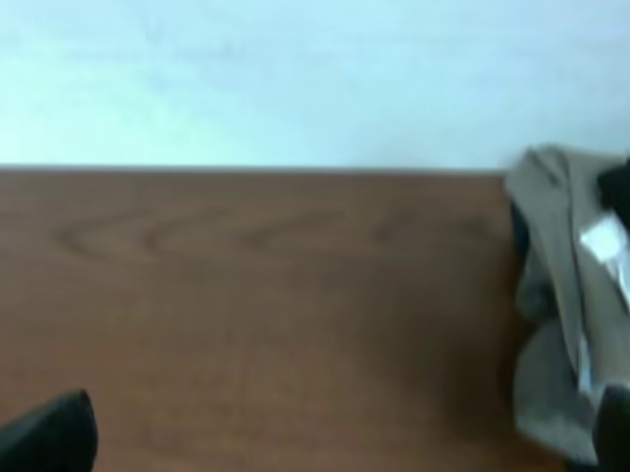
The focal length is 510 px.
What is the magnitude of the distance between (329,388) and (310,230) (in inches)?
6.67

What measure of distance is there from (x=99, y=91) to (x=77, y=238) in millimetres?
151

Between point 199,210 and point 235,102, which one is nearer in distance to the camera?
point 235,102

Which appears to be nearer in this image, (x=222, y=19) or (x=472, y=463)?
(x=472, y=463)

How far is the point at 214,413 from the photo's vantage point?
0.408 metres

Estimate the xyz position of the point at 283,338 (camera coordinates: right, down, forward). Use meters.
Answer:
(-0.027, 0.090, 0.446)

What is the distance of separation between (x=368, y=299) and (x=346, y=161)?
0.560 feet

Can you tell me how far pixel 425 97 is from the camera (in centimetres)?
48.5

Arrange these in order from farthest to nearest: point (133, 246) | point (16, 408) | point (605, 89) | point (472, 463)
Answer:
point (133, 246)
point (605, 89)
point (16, 408)
point (472, 463)

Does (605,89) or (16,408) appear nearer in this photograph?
(16,408)

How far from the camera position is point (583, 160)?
40.3 centimetres

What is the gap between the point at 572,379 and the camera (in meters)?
0.333

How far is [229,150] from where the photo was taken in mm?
564

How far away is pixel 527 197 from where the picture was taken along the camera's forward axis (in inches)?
16.22

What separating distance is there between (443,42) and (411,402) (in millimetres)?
306

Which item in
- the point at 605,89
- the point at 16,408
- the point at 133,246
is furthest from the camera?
the point at 133,246

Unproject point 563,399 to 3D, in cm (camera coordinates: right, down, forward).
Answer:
(16.8, 11.1, 33.2)

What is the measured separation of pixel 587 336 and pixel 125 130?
0.480 meters

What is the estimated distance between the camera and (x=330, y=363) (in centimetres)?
42.7

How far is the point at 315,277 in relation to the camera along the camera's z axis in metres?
0.485

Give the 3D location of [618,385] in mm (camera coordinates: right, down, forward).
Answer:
(192, 95, 308)

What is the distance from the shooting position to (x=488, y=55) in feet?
1.460

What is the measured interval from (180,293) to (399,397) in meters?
0.224
